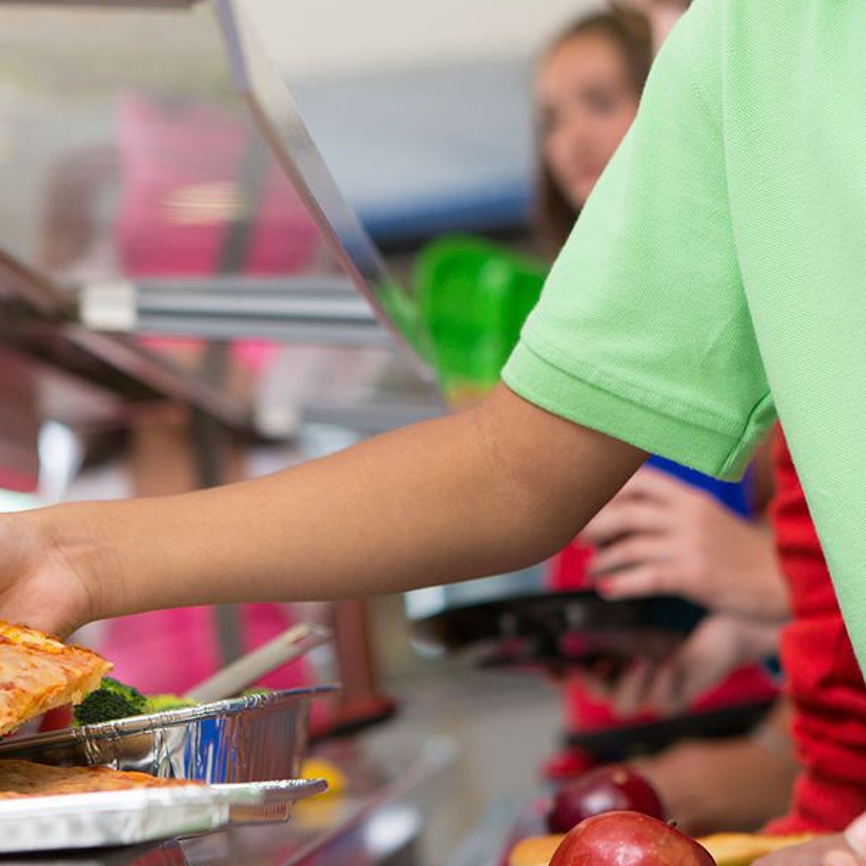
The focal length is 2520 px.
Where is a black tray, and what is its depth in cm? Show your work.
Location: (559, 629)
Endpoints: (418, 632), (704, 615)
Apparent size = sqrt((704 - 418)^2 + (632 - 615)^2) = 287 px
True size ≈ 21.5 cm
Depth = focal length * true size / apparent size = 2520 * 21.5 / 287 = 188.8 cm
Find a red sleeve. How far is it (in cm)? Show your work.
Location: (823, 681)
Endpoints: (781, 435), (846, 822)
Apparent size = sqrt((846 - 781)^2 + (822 - 435)^2) = 392 px
True size ≈ 22.3 cm
Depth = focal length * true size / apparent size = 2520 * 22.3 / 392 = 143.4 cm
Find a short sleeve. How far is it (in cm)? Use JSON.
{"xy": [655, 286], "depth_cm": 117.6}
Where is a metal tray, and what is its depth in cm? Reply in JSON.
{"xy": [187, 738], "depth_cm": 109.7}
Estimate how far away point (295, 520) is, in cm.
116.6
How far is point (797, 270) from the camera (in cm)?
113.6
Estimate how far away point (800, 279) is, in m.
1.134
